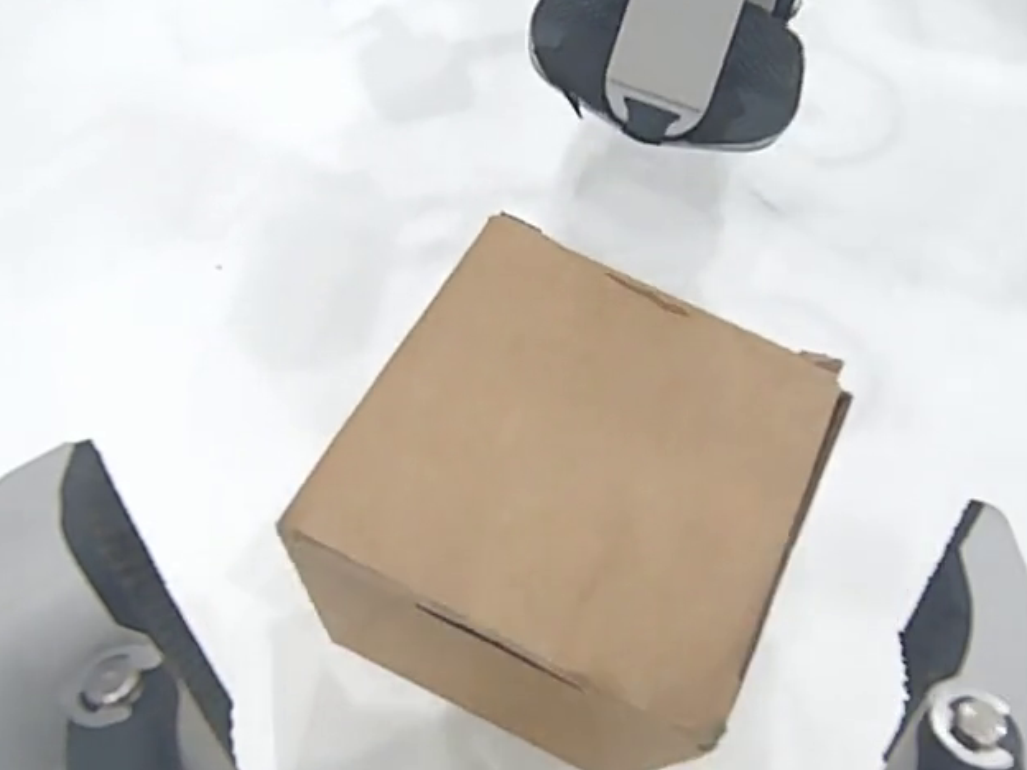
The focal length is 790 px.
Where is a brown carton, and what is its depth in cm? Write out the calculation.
Pixel: (557, 514)
Edges: (358, 409), (773, 595)
Size in the image = √((773 − 358)² + (595 − 409)²) = 455 px
Actual size ≈ 7.9 cm
Distance from the camera = focal length × actual size ÷ size in the image = 790 × 7.9 ÷ 455 = 13.7 cm
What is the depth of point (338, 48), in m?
0.290
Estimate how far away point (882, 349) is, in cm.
27.1
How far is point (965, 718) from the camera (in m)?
0.083
